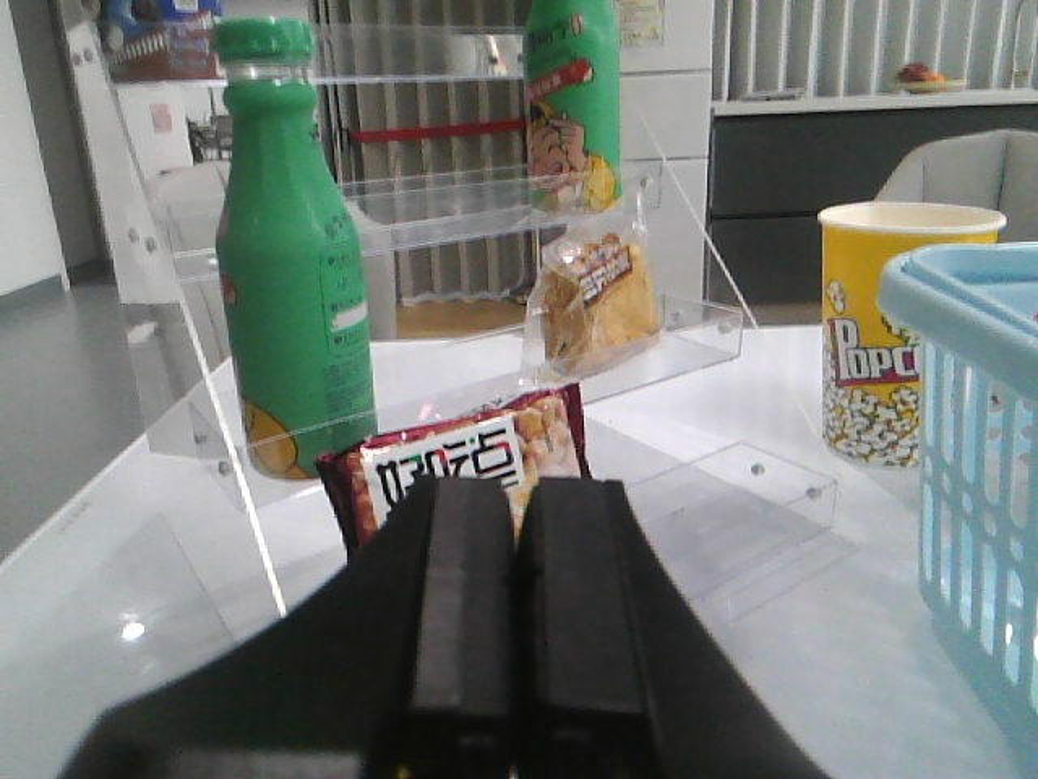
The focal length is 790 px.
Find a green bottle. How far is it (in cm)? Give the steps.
Pixel: (286, 239)
Opposite edges: (217, 256), (356, 235)
Size in the image = sqrt((356 - 217)^2 + (256 - 235)^2) = 141 px
True size ≈ 6.3 cm
Distance from the camera = focal length * true size / size in the image = 790 * 6.3 / 141 = 35.3 cm
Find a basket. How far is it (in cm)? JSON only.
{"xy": [967, 299], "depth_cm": 32.4}
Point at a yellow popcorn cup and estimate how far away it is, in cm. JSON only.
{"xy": [870, 385], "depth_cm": 57.8}
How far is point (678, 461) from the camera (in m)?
0.620
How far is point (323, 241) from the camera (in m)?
0.359
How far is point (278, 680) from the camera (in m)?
0.068
